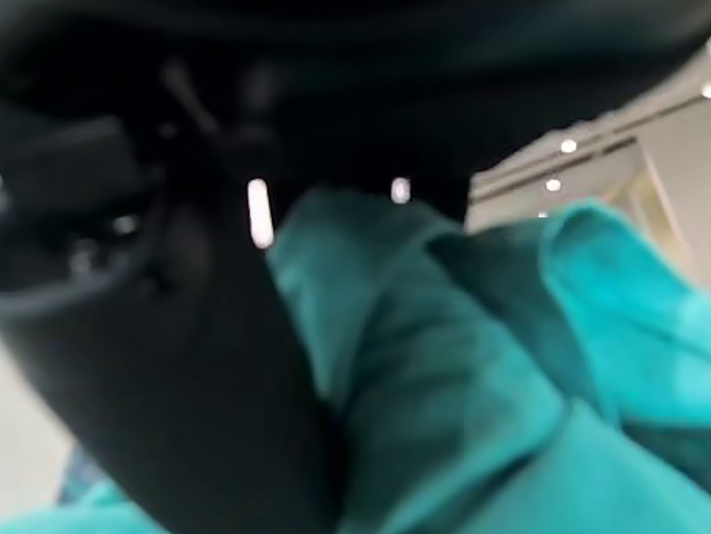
estimated depth of the spot at column 123, row 416 ... 0.060 m
depth of the spot at column 67, row 519 ... 0.101 m
real distance the spot at column 67, row 519 to the spot at column 345, row 56 ... 0.111 m
the spot at column 455, row 152 depth estimate ... 0.068 m
distance the spot at column 123, row 416 to the spot at column 444, row 140 ... 0.056 m
d(the spot at column 387, row 107, the spot at column 70, row 129) ... 0.036 m
depth of the spot at column 345, row 56 ... 0.053 m
